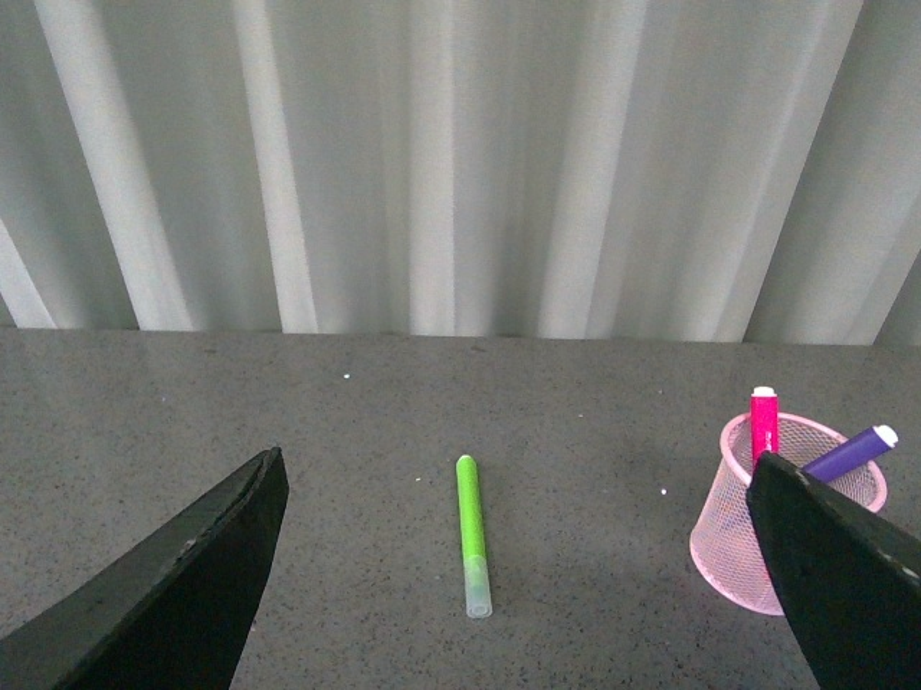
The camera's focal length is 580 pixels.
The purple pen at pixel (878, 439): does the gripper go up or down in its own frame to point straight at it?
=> Down.
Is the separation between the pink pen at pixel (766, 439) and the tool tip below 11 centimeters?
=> No.
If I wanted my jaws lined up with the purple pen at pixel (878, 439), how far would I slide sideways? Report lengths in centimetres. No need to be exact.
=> Right 22 centimeters.
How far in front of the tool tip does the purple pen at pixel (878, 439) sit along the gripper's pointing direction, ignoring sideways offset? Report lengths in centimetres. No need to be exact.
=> Roughly 17 centimeters.
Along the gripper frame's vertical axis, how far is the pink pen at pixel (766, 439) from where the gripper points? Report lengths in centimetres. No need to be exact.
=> Down 13 centimeters.
